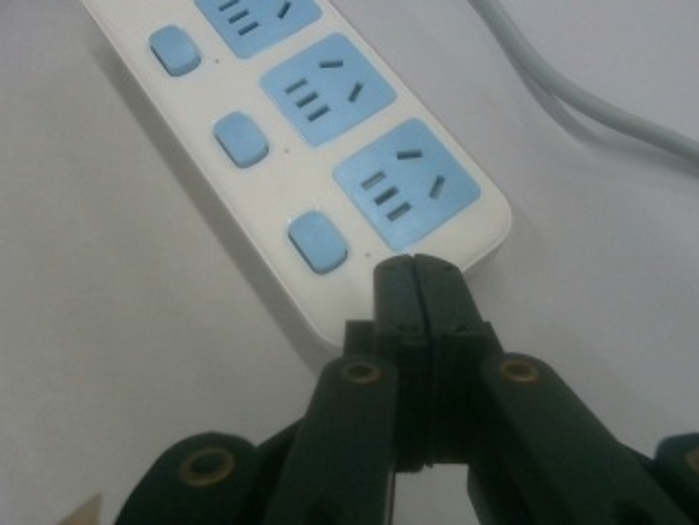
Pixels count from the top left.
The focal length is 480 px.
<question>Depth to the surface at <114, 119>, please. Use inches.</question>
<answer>Estimated at 7.3 inches.</answer>
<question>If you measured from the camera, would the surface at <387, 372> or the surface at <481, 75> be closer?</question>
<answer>The surface at <387, 372> is nearer the lens.</answer>
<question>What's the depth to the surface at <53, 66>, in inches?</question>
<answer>About 7.6 inches from the camera.</answer>
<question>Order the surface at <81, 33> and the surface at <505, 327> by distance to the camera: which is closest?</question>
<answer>The surface at <505, 327> is nearer the lens.</answer>
